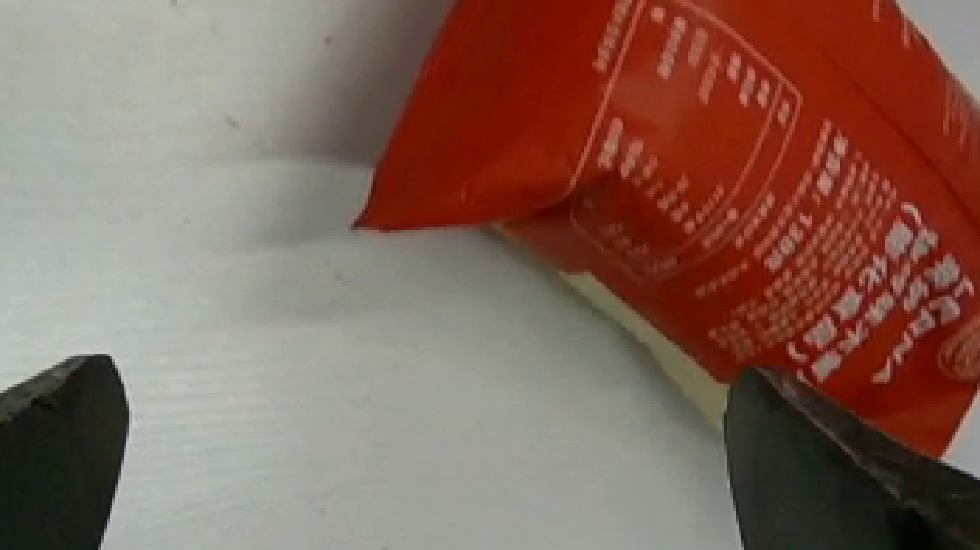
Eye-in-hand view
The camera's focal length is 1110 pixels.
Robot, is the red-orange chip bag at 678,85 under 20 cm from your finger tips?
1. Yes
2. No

1

